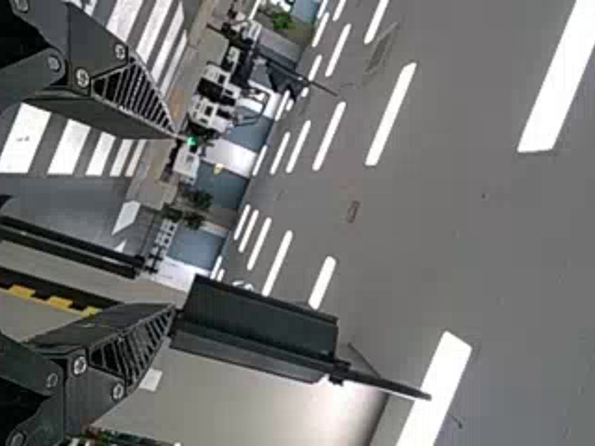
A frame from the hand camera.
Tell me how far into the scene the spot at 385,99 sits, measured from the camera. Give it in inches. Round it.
187
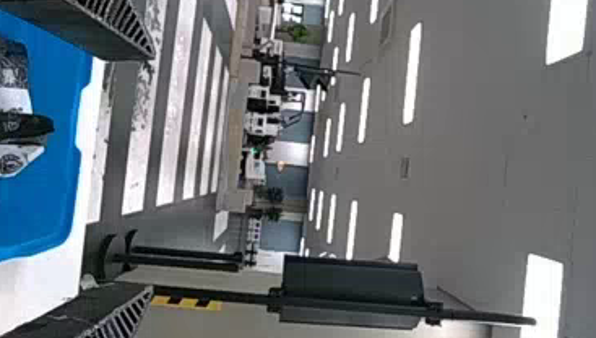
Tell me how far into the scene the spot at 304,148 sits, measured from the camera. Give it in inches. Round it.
399
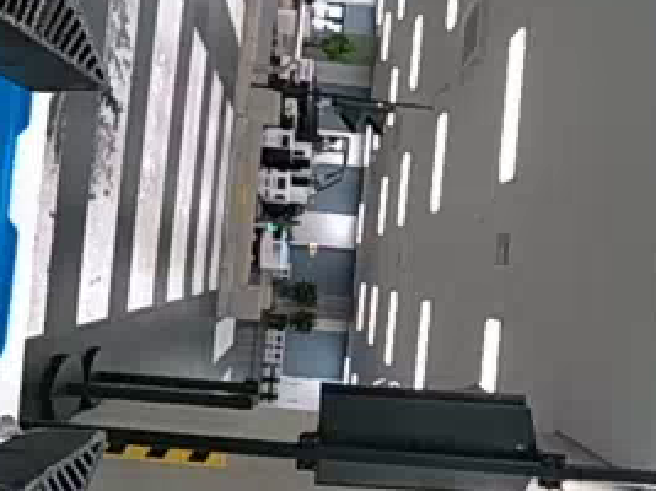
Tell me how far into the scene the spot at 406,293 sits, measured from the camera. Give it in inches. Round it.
289
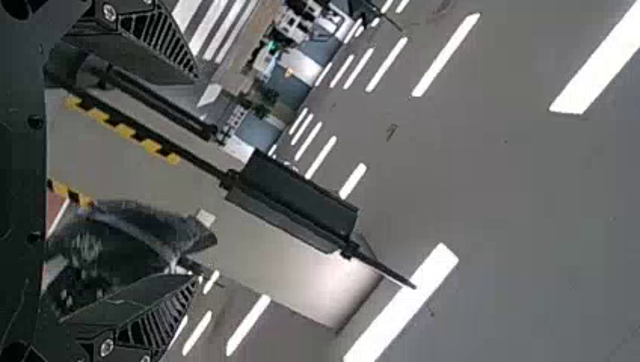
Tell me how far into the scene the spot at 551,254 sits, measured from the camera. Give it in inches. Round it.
66
